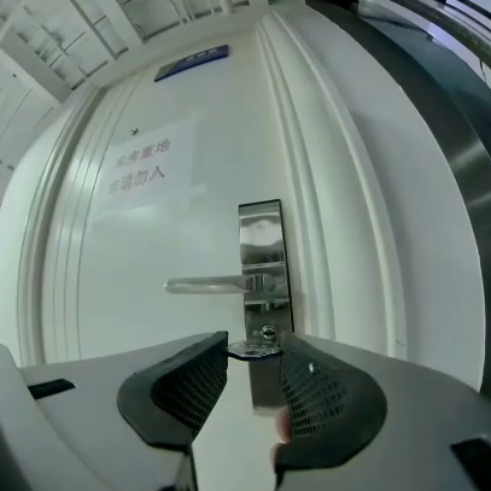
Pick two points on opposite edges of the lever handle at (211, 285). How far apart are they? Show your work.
True size: about 14.4 cm
Edges: (165, 289), (274, 282)
Apparent size = sqrt((274 - 165)^2 + (289 - 282)^2) = 109 px
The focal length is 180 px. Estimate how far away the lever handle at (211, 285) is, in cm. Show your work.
Distance = focal length * true size / apparent size = 180 * 14.4 / 109 = 23.8 cm
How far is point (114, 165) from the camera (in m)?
0.416
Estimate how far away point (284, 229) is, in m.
0.268
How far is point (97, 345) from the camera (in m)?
0.302
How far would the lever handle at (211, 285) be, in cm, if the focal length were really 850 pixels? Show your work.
Distance = focal length * true size / apparent size = 850 * 14.4 / 109 = 112.3 cm
